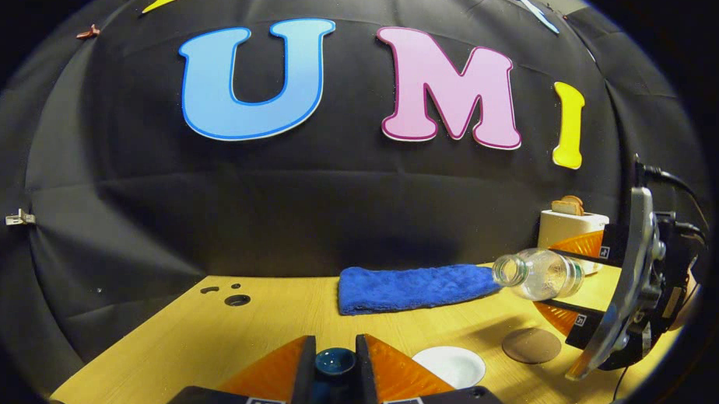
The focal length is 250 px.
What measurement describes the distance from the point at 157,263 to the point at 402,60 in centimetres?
74.8

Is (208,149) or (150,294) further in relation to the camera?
(150,294)

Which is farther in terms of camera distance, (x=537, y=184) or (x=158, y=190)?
(x=537, y=184)

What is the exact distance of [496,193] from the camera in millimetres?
506

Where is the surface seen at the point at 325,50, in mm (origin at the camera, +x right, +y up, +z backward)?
(-52, 329, -390)

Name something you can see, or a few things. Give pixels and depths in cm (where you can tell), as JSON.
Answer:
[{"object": "water bottle", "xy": [535, 273]}, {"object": "dark blue teacup lid", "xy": [335, 366], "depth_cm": 10.2}, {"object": "white toaster", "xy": [570, 223]}, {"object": "blue towel", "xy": [412, 287], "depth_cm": 45.2}, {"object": "table", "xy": [205, 336], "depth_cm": 25.6}, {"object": "round brown coaster", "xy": [531, 345]}]

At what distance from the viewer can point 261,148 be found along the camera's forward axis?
409mm

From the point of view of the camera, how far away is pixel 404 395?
0.068 m

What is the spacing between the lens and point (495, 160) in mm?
480

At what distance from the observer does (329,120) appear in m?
0.416

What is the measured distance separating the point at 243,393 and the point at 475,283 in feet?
1.504

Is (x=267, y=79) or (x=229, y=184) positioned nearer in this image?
(x=267, y=79)

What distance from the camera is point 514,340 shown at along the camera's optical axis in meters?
0.237

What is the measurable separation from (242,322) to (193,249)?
0.255m

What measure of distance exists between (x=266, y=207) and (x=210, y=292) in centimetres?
24.5

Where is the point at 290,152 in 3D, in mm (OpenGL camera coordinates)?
(-119, 101, -420)

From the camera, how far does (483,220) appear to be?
52.2 centimetres

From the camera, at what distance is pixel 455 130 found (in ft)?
1.464
